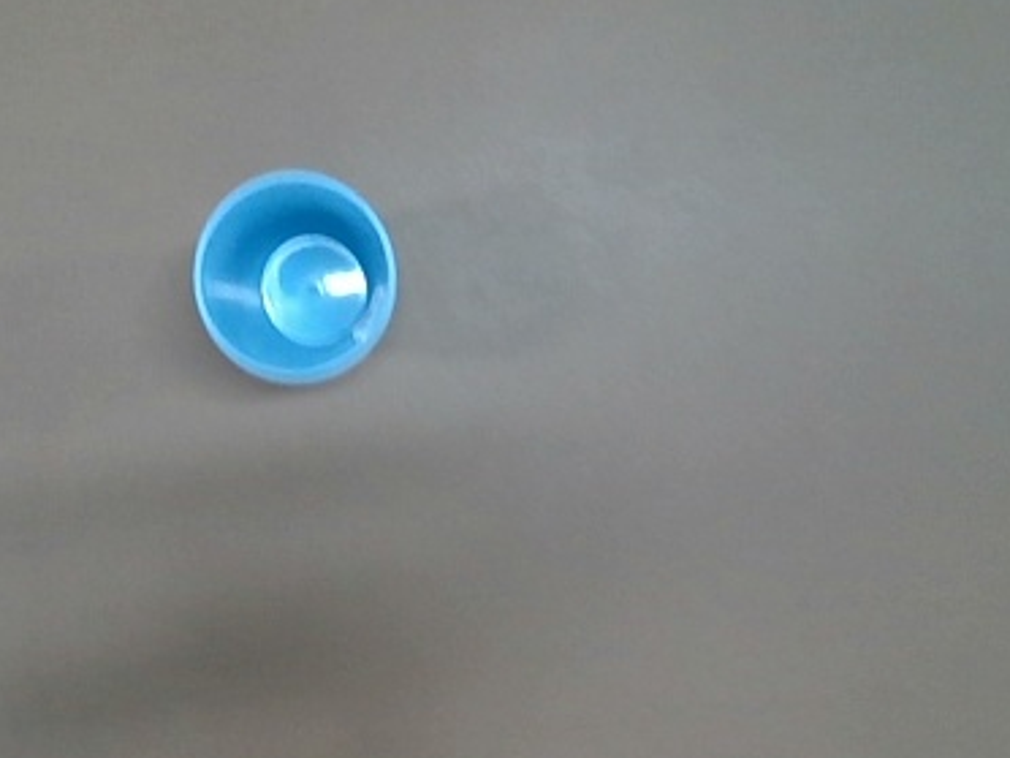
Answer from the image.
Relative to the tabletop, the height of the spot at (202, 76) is 0.0 centimetres.
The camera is 53.9 centimetres above the tabletop.
